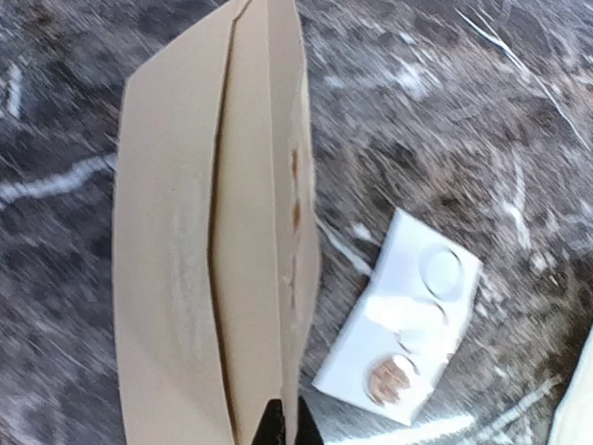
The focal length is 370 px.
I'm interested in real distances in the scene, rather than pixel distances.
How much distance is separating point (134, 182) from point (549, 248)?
0.282 metres

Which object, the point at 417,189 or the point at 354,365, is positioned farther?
the point at 417,189

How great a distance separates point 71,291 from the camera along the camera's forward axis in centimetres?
17.3

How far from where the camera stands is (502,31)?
255 millimetres

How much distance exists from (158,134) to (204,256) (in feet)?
0.220

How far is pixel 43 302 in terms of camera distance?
6.66 inches

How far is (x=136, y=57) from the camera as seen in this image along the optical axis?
19.7cm

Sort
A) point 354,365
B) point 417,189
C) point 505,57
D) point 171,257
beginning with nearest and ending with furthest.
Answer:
point 171,257 → point 354,365 → point 417,189 → point 505,57

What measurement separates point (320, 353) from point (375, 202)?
0.297 ft

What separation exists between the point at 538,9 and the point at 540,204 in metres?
0.216

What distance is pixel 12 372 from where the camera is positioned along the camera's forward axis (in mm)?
159

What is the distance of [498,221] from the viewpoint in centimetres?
22.5

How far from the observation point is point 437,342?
0.672ft

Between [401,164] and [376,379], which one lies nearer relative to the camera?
[376,379]

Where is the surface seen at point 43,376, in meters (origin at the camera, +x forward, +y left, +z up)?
(0.163, 0.144, -0.089)

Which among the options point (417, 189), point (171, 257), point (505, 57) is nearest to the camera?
point (171, 257)

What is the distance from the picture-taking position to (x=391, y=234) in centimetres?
20.9

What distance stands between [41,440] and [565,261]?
1.258 feet

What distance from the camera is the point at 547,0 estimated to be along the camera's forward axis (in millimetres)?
281

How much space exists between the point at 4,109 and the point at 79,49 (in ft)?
0.210

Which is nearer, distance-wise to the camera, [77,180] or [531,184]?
[77,180]

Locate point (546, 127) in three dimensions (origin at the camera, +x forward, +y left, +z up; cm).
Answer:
(24.8, -20.6, 7.6)

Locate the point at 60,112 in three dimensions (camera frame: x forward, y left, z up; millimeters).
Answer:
(184, 143, 67)
